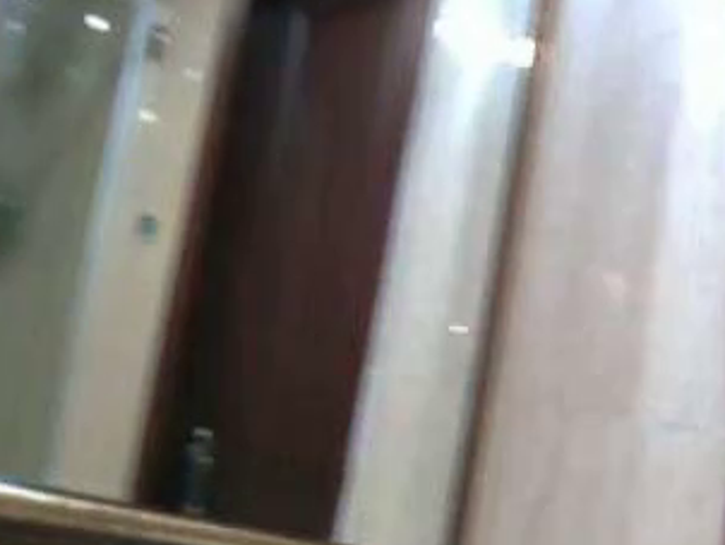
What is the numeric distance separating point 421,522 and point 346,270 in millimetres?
455

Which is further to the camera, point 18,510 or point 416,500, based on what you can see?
point 416,500

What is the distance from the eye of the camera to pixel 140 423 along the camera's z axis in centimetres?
193.5

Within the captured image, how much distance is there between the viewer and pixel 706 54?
1157mm

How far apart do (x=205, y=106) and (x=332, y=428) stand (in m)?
0.787

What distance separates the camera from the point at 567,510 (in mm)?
1142

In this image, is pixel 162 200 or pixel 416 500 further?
pixel 162 200

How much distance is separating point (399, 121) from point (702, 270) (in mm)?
686

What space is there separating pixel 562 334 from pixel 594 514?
22.3 cm

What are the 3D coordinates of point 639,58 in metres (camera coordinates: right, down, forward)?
(0.443, -0.255, 1.236)

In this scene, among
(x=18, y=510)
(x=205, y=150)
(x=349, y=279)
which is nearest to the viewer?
(x=18, y=510)

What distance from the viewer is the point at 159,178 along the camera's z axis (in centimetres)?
210.7

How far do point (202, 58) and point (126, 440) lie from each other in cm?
75.5

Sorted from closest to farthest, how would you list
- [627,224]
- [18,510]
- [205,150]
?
[18,510] < [627,224] < [205,150]

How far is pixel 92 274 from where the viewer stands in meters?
2.228

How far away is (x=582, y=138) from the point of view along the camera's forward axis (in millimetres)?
1280

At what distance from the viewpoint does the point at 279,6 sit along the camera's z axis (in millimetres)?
2012

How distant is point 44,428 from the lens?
2135 mm

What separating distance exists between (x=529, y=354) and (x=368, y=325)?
1.227ft

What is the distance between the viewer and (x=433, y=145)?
1513mm

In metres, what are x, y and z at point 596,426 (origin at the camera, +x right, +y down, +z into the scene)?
(0.352, 0.172, 1.144)

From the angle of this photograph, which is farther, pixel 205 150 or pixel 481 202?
pixel 205 150

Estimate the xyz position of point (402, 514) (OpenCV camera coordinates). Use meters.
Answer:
(0.070, 0.318, 1.349)
